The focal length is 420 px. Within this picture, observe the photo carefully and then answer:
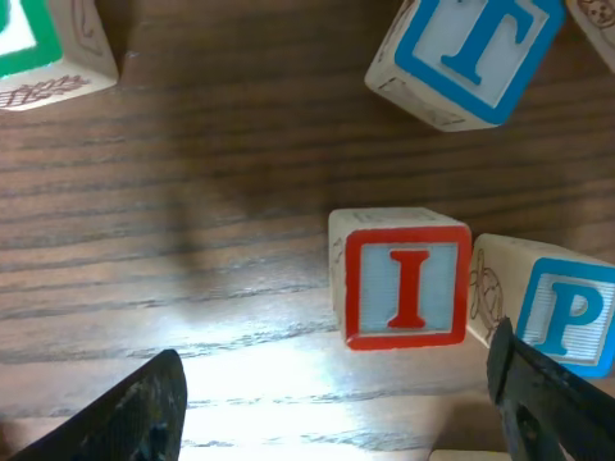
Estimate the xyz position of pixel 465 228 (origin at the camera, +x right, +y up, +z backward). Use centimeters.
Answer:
(3.6, 0.0, -9.4)

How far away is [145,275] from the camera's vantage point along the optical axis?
4.82 inches

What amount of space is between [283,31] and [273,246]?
6.0 centimetres

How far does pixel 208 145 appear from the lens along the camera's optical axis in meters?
0.117

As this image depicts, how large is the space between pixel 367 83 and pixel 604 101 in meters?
0.074

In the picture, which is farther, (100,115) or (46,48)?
(100,115)

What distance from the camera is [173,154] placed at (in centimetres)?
11.6

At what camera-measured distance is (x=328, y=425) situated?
135 mm

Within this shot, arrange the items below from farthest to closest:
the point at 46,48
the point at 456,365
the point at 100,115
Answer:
the point at 456,365 > the point at 100,115 > the point at 46,48

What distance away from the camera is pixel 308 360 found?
13.1 centimetres

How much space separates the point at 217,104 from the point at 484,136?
0.078 m

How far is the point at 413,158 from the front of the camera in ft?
0.396

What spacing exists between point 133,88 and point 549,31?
0.335 ft

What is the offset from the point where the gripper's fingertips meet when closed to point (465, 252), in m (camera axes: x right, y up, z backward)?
(0.032, 0.029, 0.000)

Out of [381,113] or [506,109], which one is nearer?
[506,109]

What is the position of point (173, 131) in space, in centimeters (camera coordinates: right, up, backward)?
(-3.6, 2.7, -11.5)

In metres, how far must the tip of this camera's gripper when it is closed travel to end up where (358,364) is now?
0.040

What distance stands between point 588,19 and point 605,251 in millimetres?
71

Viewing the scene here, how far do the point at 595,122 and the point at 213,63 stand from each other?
115 mm

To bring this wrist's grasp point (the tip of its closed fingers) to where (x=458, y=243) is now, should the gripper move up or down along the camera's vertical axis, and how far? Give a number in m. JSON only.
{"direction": "up", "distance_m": 0.031}

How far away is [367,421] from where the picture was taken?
5.36 inches

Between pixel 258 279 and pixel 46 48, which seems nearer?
pixel 46 48

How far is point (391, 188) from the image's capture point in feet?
0.400

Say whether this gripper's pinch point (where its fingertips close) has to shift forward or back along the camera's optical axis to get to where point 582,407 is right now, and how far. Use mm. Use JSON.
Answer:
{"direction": "back", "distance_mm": 33}

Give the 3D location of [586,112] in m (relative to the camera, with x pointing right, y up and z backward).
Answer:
(0.085, 0.036, -0.122)

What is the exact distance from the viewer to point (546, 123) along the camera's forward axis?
121mm

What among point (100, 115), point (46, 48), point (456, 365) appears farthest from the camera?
point (456, 365)
